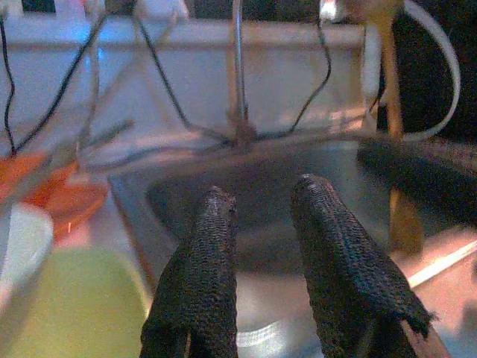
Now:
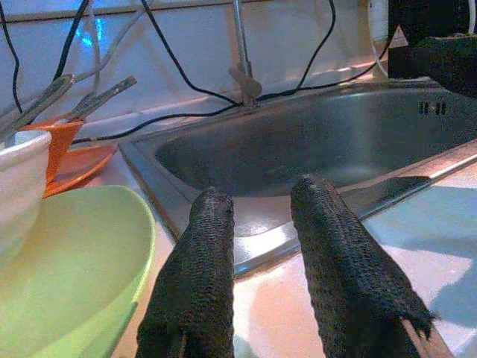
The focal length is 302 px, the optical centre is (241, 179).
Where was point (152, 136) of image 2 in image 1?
[143, 172]
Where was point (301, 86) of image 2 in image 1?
[293, 128]
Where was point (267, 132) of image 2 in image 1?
[258, 174]
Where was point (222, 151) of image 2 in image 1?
hidden
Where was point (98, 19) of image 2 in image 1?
[100, 51]
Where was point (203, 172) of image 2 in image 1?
[191, 212]
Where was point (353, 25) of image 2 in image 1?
[346, 74]
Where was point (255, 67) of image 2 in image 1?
[251, 109]
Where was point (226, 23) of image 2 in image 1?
[227, 65]
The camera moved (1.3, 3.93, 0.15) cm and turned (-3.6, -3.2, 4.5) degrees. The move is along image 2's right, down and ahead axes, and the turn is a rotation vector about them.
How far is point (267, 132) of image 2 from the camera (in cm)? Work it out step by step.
Same point in image 1: (258, 174)
Lens distortion: small
With the camera's turn undone = (258, 174) rotated by (3.6, 3.2, -4.5) degrees = (274, 153)
Disparity in y = 153 − 132 = 21 px
Pixels from centre = 153 − 179 = -26 px
Depth = (focal length × move down − pixels from centre × move ahead) ÷ disparity = (302 × 3.93 − (-26) × 0.15) ÷ 21 = (1186.86 − (-3.9)) ÷ 21 = 1190.76 ÷ 21 = 56.7 cm
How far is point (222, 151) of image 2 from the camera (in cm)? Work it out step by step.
Same point in image 1: hidden, so can't triangulate
Estimated depth ≈ 52.4 cm
